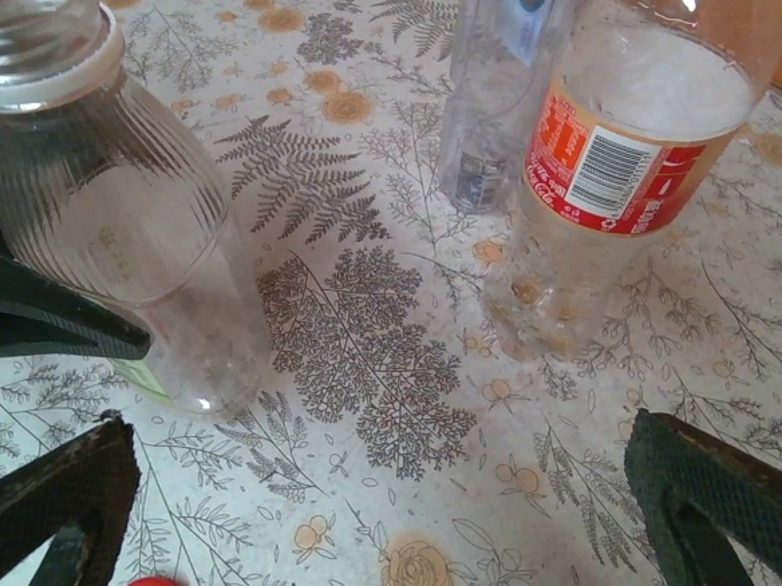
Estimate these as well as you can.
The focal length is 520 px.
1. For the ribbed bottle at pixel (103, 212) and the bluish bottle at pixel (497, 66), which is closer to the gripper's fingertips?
the ribbed bottle
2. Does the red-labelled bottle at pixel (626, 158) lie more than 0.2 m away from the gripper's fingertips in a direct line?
no
